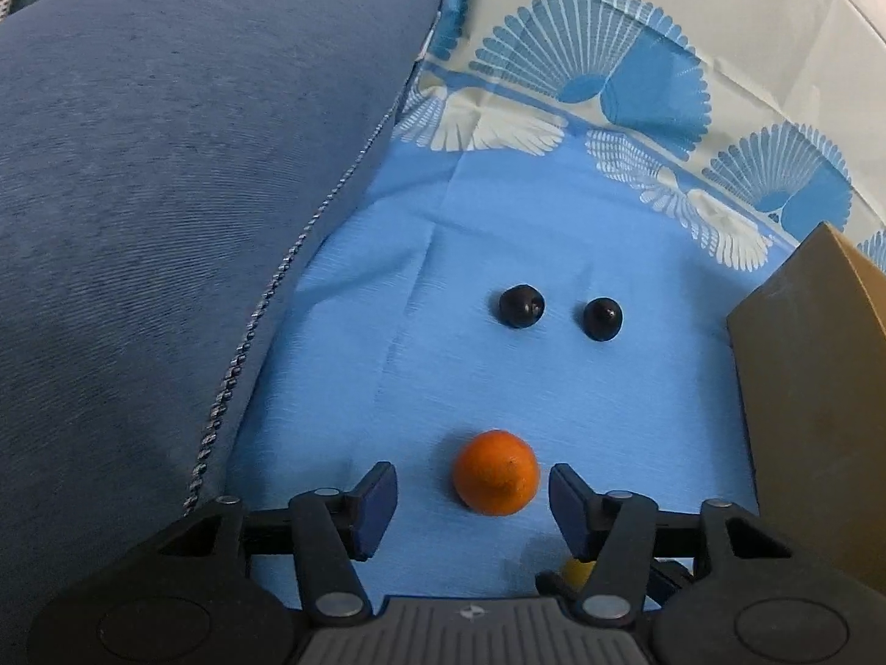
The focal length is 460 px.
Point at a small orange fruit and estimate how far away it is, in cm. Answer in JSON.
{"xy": [496, 471], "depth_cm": 18.8}
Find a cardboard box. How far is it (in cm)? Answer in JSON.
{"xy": [862, 435], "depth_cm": 19.8}
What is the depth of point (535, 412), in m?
0.247
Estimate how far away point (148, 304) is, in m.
0.091
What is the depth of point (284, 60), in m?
0.135
